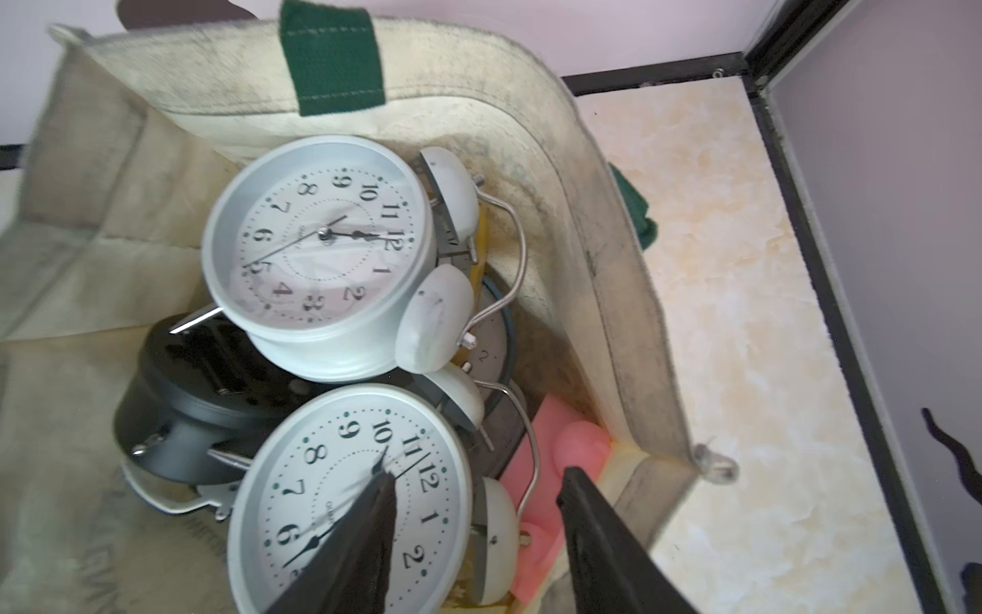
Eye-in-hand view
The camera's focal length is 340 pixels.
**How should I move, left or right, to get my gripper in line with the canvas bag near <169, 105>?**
Left.

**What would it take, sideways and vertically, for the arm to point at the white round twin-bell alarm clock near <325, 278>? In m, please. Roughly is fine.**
Left: 0.07 m; up: 0.03 m.

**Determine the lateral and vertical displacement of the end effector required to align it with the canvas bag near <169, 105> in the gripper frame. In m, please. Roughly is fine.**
Left: 0.13 m; up: 0.09 m.

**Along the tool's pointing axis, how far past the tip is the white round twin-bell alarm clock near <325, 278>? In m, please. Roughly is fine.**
0.07 m.

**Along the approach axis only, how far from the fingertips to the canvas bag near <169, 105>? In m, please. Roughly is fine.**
0.10 m.

